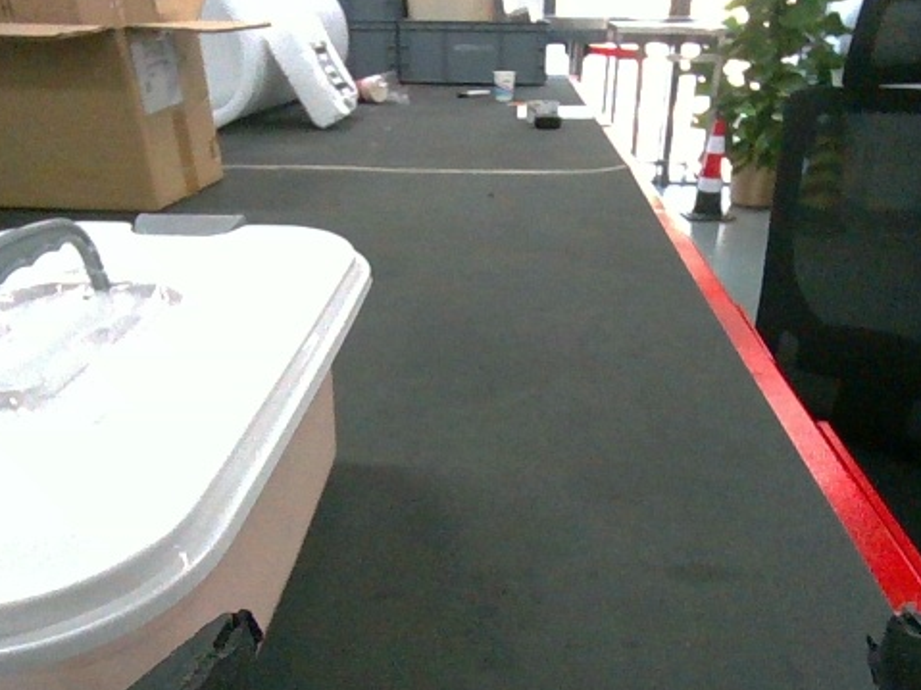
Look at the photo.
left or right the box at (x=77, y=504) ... left
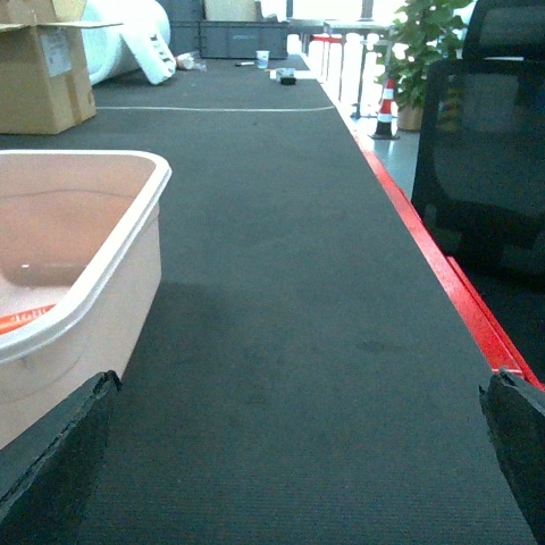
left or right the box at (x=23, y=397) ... left
